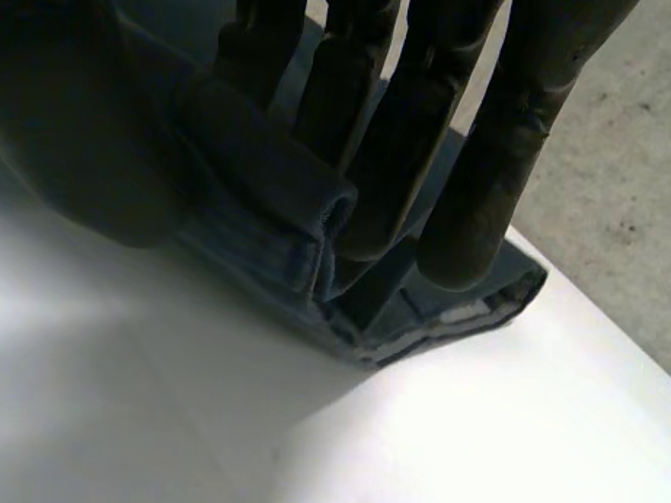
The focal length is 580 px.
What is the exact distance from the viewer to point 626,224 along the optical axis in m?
0.60

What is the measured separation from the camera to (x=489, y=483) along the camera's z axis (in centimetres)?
24.4

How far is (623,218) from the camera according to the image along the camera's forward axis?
601 millimetres

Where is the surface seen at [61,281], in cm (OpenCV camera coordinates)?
(-8.9, 1.0, 17.9)

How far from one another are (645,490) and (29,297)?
346 millimetres

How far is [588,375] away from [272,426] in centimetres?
30.9

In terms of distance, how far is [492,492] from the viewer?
0.24 meters

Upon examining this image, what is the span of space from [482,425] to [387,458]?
3.07 inches

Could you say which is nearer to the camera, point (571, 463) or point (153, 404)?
point (153, 404)

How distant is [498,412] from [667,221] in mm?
388

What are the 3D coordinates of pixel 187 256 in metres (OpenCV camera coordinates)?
(-0.061, 0.002, 0.230)

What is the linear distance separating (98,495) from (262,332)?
98 mm

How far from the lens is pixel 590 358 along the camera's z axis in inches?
18.06

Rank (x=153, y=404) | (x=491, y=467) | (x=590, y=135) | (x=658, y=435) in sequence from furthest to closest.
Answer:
1. (x=590, y=135)
2. (x=658, y=435)
3. (x=491, y=467)
4. (x=153, y=404)

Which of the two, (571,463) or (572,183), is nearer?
(571,463)

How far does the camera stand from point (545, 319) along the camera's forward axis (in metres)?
0.46

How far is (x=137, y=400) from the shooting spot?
6.40 inches

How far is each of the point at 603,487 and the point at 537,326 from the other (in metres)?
0.14

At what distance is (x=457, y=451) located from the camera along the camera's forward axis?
0.807 feet

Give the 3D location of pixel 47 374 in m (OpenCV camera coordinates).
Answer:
(-0.080, 0.034, 0.150)

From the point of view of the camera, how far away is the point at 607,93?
59.9 centimetres

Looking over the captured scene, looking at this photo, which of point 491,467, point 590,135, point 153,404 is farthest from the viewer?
point 590,135

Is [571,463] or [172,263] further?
[571,463]
